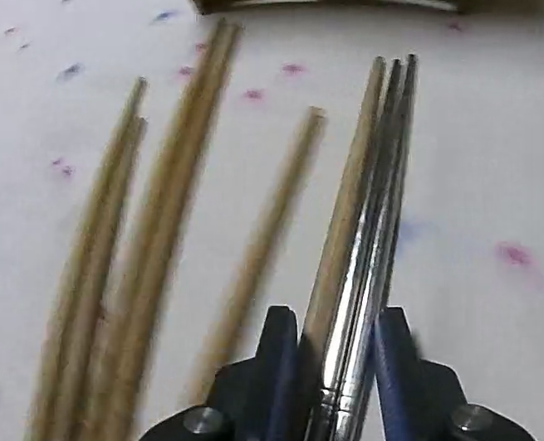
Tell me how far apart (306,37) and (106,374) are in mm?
154

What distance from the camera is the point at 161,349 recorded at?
147 millimetres

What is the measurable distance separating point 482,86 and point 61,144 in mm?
183

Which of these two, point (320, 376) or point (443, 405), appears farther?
point (320, 376)

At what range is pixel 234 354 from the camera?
5.42 inches

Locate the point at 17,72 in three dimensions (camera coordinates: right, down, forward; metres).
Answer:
(-0.166, -0.092, 0.291)

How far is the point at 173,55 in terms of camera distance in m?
0.24

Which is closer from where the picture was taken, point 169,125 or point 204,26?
point 169,125

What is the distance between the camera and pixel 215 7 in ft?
0.82

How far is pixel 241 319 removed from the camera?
14.3 centimetres

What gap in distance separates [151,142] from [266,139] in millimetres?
52

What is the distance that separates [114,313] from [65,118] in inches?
4.82

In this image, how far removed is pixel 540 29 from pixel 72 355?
20.6 centimetres

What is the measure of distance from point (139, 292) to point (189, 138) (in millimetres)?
65

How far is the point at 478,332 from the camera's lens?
119 millimetres

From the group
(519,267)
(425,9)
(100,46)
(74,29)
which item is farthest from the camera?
(74,29)

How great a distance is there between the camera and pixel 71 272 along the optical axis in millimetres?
176

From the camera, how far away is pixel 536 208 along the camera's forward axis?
0.13 m

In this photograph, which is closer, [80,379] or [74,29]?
[80,379]

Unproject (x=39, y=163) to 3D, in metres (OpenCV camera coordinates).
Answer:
(-0.110, -0.025, 0.223)

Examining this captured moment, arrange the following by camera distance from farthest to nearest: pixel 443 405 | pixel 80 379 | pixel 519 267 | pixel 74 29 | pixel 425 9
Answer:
pixel 74 29 → pixel 425 9 → pixel 80 379 → pixel 519 267 → pixel 443 405

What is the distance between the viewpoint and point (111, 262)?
0.17 metres

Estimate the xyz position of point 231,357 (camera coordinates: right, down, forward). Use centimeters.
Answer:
(-1.2, 3.8, 13.7)
